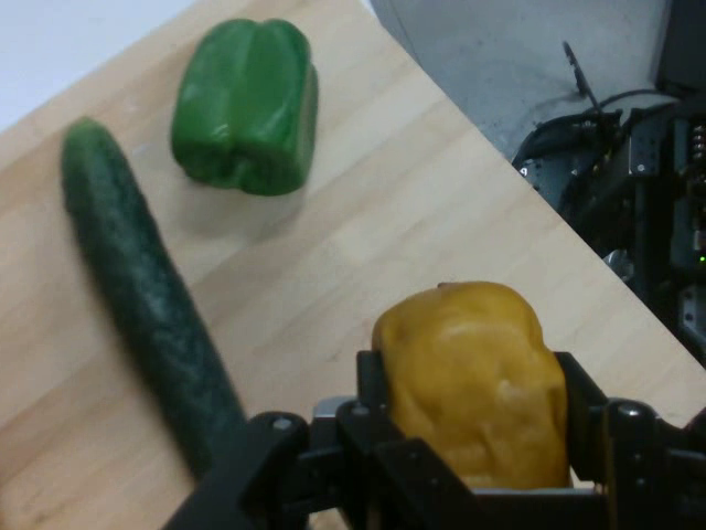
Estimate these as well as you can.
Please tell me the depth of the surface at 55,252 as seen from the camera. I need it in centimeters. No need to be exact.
36
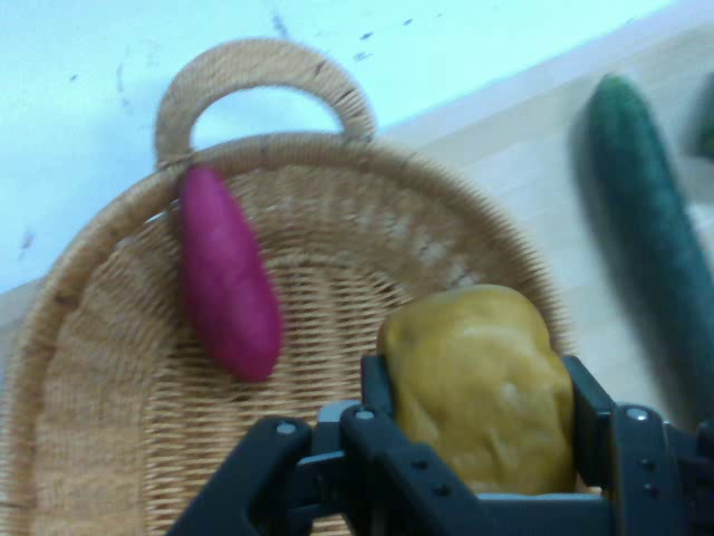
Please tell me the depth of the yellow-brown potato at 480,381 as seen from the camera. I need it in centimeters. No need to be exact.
16
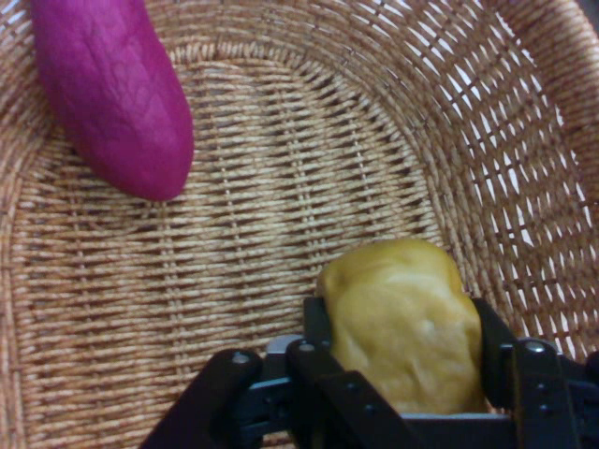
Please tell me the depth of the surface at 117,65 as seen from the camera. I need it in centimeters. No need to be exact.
20
